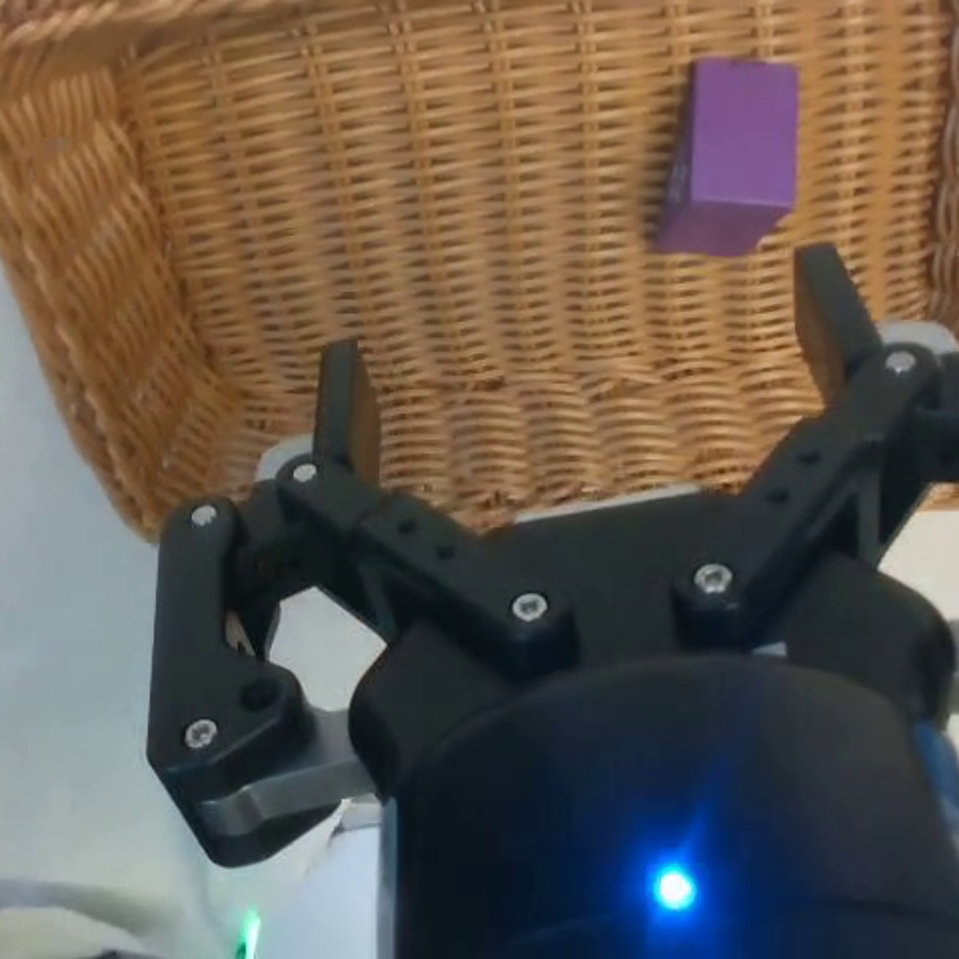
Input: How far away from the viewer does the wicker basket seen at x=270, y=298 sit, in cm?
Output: 40.0 cm
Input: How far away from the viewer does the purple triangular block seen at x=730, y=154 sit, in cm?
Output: 34.1 cm
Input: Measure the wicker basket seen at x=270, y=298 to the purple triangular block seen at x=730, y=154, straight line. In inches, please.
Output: 5.9 in
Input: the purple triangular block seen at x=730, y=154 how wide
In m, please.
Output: 0.033 m
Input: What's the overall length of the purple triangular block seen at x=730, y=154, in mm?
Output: 59 mm
